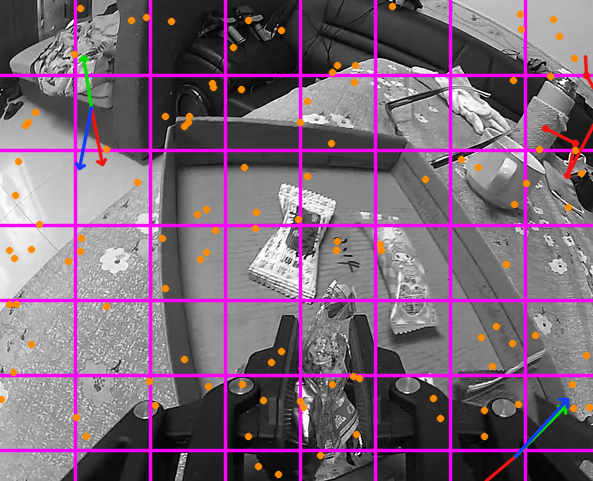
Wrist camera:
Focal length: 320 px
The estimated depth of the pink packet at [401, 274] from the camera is 7 inches.
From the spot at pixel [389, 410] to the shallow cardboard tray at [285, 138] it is 8 inches.
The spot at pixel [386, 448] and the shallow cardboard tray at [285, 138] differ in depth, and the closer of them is the spot at pixel [386, 448].
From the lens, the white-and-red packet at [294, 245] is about 7 inches away.
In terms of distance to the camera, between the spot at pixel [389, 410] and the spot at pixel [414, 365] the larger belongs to the spot at pixel [414, 365].
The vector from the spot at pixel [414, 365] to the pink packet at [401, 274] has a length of 2 inches.
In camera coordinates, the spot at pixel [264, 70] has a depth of 45 inches.
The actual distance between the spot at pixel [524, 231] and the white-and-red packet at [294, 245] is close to 11 inches.
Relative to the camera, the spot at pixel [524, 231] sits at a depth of 11 inches.
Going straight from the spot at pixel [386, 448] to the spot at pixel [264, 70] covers 52 inches.
